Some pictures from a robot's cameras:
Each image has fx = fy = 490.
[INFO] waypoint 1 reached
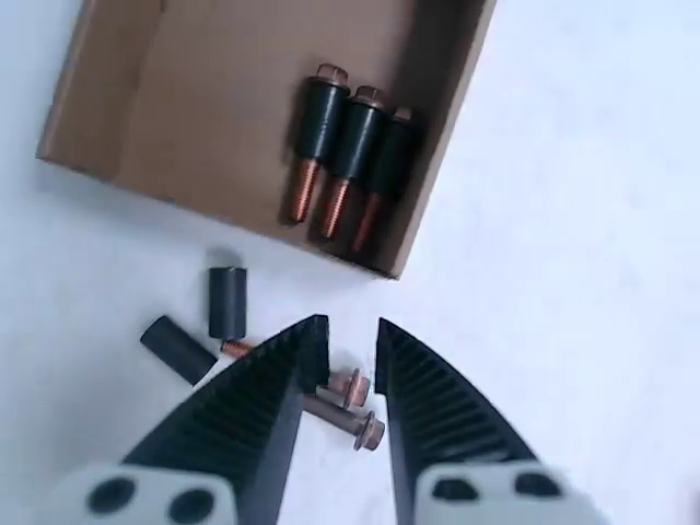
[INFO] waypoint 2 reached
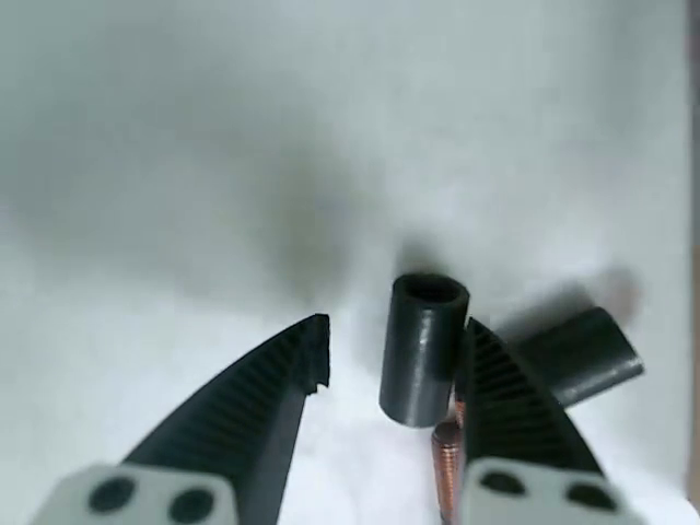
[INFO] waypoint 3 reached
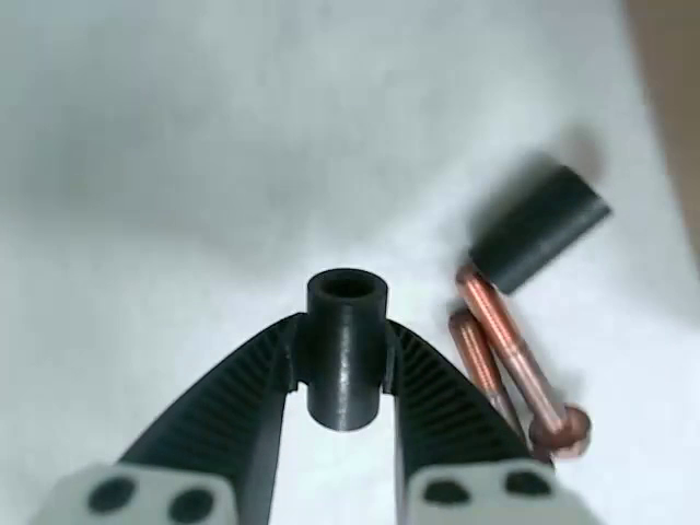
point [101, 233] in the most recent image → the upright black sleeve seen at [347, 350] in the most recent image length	8 centimeters
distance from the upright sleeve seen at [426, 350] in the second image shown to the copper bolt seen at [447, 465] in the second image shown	5 centimeters
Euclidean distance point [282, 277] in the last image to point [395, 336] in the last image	4 centimeters
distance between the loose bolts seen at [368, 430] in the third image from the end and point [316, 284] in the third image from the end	7 centimeters
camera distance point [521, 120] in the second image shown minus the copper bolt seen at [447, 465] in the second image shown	-3 centimeters
